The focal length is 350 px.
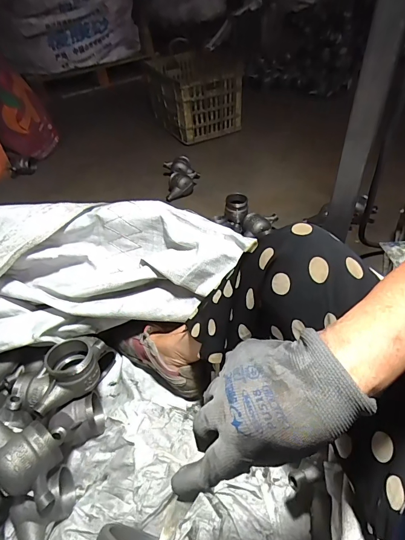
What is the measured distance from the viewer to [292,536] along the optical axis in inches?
20.43

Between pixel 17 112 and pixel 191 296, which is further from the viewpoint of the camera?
pixel 17 112

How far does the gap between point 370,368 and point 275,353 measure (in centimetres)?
6.3

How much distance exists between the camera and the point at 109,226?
2.281ft

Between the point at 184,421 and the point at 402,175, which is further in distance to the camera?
the point at 402,175

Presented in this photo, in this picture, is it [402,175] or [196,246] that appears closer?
[196,246]

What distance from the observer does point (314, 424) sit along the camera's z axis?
215mm

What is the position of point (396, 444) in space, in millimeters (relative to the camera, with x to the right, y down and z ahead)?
(193, 174, 344)

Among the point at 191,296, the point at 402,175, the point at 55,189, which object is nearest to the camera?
the point at 191,296

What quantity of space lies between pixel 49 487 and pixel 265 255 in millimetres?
494

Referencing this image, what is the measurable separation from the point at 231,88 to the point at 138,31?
97.9cm

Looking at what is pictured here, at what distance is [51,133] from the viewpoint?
5.372 ft

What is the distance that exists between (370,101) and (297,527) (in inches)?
26.94

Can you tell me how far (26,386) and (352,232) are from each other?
104.3 cm

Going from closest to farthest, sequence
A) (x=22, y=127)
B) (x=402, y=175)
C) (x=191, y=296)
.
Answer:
(x=191, y=296) < (x=402, y=175) < (x=22, y=127)

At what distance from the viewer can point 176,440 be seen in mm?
628

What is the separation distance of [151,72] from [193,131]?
308 mm

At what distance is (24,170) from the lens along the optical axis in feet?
5.102

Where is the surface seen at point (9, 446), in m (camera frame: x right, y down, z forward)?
(-0.289, 0.265, 0.520)

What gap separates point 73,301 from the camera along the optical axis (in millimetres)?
690

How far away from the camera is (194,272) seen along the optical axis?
2.011 feet

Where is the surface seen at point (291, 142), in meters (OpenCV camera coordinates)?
(0.444, -0.634, 1.725)

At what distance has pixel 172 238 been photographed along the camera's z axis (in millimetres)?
650
